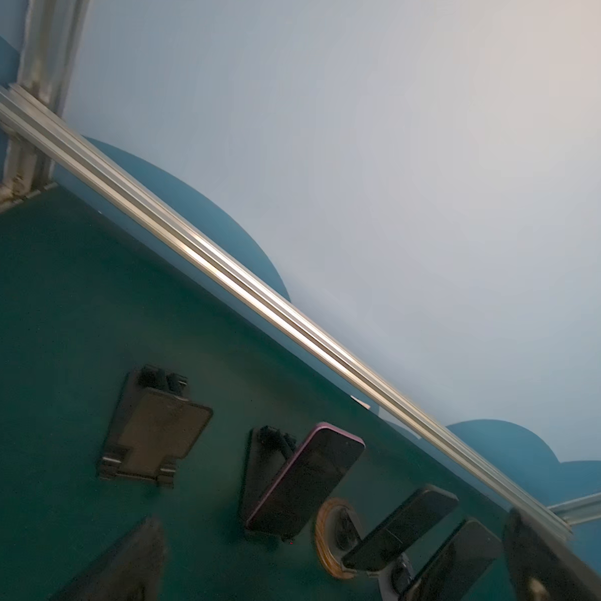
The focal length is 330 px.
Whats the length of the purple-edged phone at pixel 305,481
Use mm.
About 145 mm.

